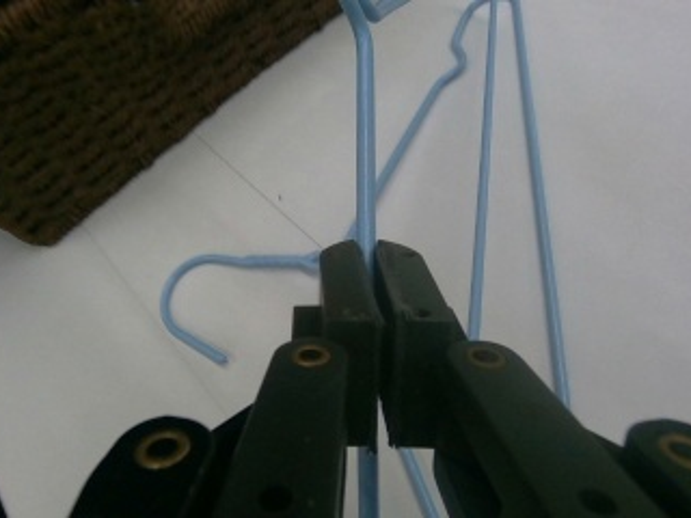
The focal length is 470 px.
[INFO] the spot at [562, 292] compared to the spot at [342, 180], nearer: the spot at [562, 292]
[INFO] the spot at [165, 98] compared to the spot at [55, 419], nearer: the spot at [55, 419]
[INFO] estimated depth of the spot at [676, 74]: 10.4 inches
